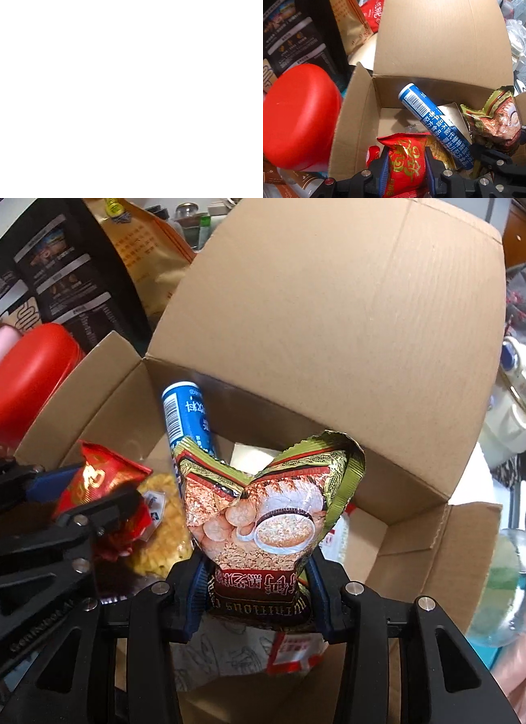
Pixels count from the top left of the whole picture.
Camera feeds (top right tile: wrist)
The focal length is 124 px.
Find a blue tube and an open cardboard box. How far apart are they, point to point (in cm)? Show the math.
Blue tube: at (434, 126), depth ≈ 13.7 cm
Open cardboard box: at (357, 126), depth ≈ 12.0 cm
Gap across the image ≈ 8.1 cm
Depth gap = 13.7 - 12.0 = 1.7 cm
Total distance = √(gap across the image² + depth gap²) = √(8.1² + 1.7²) = 8.3 cm
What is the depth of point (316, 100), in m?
0.068
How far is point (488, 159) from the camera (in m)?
0.092
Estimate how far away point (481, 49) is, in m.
0.140
